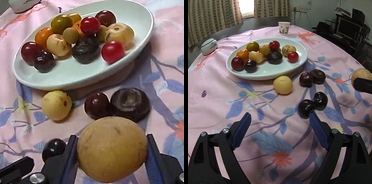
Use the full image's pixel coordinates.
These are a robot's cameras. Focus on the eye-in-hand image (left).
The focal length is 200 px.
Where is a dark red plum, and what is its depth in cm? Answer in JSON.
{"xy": [97, 106], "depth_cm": 22.3}
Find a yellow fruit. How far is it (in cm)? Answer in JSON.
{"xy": [56, 105], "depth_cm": 23.1}
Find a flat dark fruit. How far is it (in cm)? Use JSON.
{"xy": [130, 104], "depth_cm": 21.5}
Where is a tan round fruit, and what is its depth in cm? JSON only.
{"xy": [112, 153], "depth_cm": 10.3}
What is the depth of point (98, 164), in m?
0.103
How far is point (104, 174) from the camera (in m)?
0.104
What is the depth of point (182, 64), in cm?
25.7
